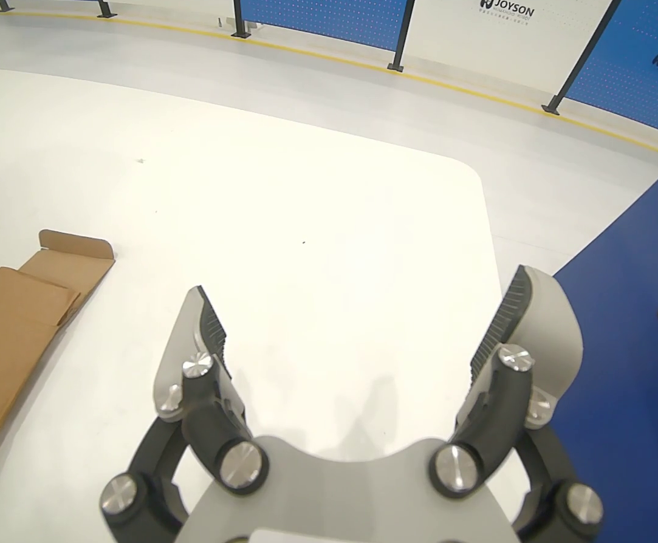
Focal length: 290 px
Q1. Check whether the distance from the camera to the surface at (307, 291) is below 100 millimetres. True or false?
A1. false

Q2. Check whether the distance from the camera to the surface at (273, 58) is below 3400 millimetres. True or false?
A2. true

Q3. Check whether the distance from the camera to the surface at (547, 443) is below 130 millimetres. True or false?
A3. true

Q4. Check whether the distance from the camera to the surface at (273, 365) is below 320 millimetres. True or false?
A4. true

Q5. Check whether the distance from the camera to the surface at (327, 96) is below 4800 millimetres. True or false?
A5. true

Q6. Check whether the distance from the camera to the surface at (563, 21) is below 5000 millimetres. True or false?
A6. true

